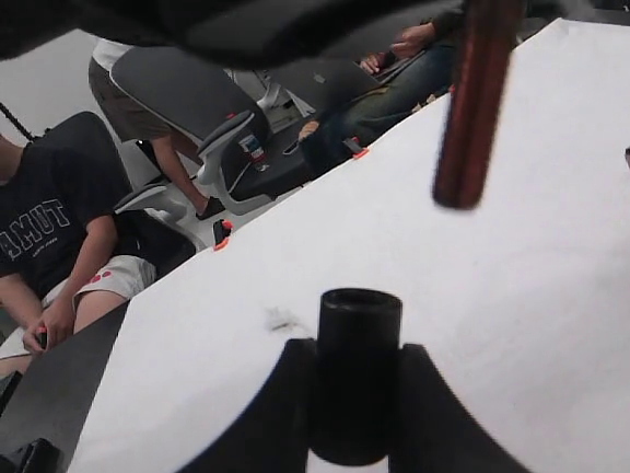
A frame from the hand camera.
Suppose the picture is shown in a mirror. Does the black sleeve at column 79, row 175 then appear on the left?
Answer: no
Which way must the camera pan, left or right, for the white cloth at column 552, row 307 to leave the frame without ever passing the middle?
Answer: left
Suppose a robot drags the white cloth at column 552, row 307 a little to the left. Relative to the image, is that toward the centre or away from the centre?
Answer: toward the centre
